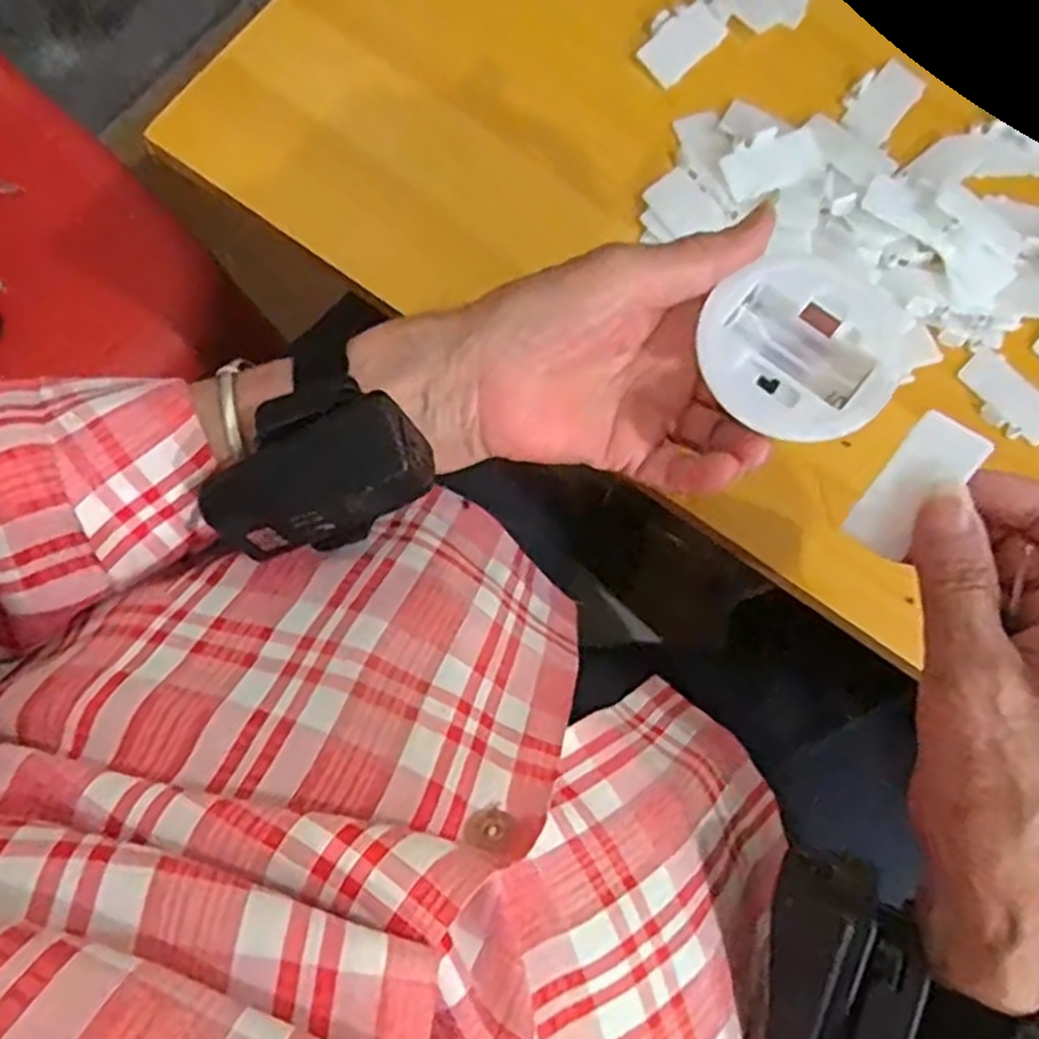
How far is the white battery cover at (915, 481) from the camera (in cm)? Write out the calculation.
Edges: (962, 425), (865, 547)
Actual span ≈ 5.0 cm
Span in the image = √((962 - 865)² + (547 - 425)²) = 156 px
Focal length ≈ 820 px
Depth = focal length · actual span / span in the image = 820 · 5.0 / 156 = 26.3 cm
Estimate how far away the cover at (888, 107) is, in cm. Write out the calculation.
Edges: (906, 68), (855, 133)
Actual span ≈ 4.1 cm
Span in the image = √((906 - 855)² + (133 - 68)²) = 83 px
Depth = focal length · actual span / span in the image = 820 · 4.1 / 83 = 40.5 cm
